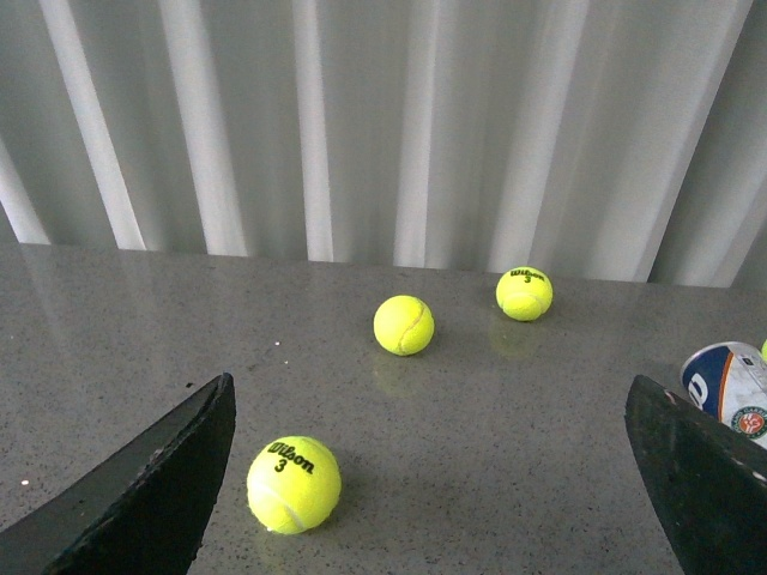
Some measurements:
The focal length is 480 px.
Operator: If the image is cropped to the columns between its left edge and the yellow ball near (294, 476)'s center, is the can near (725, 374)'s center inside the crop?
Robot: No
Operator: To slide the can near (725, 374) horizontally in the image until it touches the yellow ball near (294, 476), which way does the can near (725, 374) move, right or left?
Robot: Left
